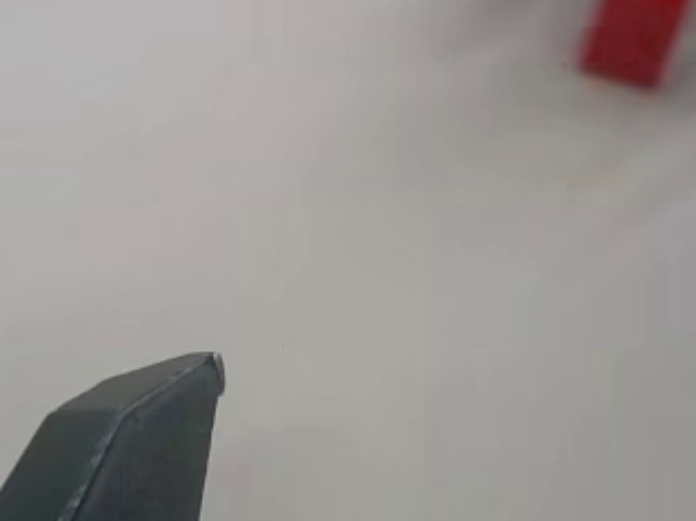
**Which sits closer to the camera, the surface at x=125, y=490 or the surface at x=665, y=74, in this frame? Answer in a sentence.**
In the comparison between the surface at x=125, y=490 and the surface at x=665, y=74, the closer to the camera is the surface at x=125, y=490.

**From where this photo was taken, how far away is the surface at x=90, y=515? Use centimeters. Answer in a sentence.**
Measured from the camera, the surface at x=90, y=515 is 6.6 centimetres away.

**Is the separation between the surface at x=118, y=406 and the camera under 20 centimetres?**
Yes

